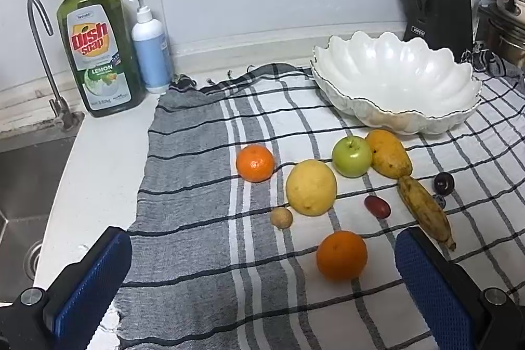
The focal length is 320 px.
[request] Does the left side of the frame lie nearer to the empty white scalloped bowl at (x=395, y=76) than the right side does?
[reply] No
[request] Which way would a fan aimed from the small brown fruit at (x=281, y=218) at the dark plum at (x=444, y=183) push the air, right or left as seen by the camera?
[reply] Right
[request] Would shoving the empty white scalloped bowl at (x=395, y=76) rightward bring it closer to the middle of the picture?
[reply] No
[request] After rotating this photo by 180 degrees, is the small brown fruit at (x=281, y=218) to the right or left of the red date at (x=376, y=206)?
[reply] Right
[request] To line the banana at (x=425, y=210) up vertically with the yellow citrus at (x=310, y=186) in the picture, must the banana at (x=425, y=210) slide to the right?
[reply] No
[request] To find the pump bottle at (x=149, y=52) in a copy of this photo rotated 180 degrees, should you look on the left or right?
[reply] Right
